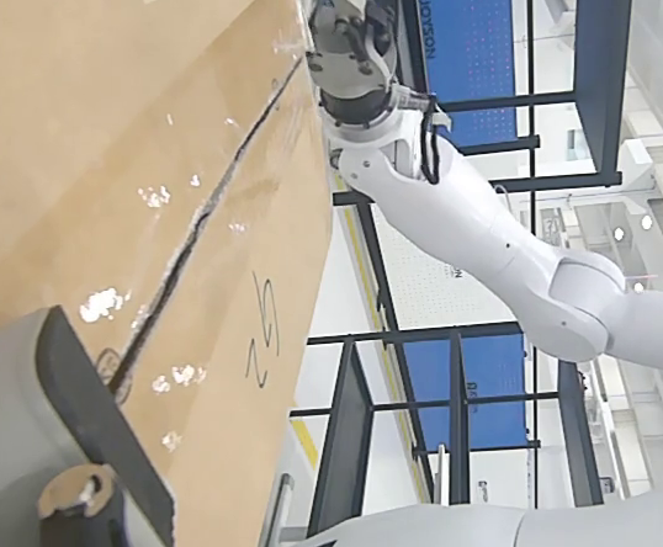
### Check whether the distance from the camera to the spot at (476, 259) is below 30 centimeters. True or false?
false

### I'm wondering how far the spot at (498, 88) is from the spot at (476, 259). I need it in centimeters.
274.2

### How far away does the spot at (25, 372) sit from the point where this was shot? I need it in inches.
3.6

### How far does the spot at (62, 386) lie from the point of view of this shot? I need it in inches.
3.6

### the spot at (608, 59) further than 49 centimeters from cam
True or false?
true

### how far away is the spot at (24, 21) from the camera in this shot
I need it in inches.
5.2

